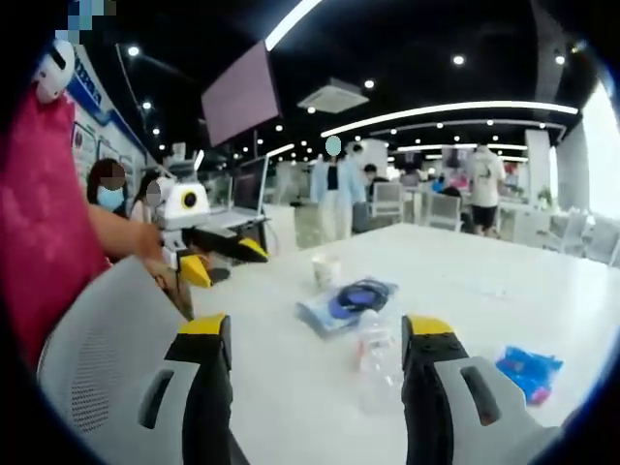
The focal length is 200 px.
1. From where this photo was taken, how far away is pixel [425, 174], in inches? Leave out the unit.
174.7
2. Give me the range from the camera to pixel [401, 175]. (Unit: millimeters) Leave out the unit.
3463
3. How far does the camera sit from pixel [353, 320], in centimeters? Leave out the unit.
35.0
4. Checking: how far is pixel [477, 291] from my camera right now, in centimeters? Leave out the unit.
38.0
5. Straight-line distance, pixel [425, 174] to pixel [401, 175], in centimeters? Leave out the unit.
154.1
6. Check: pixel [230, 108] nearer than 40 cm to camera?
no
